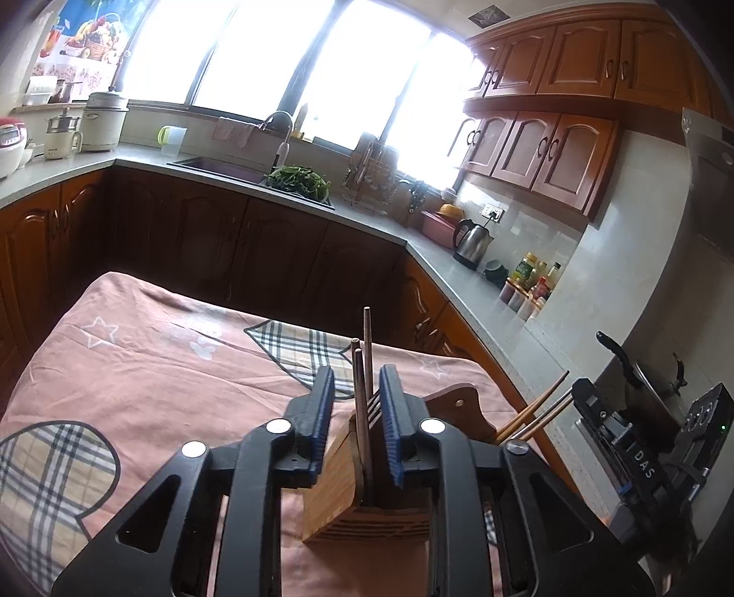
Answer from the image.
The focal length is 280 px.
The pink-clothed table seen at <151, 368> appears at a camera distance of 0.273 m.
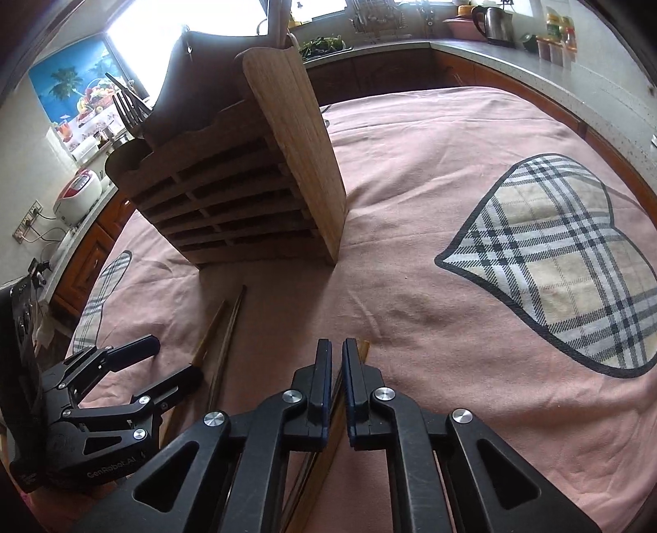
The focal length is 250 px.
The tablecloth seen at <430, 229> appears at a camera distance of 0.159 m.
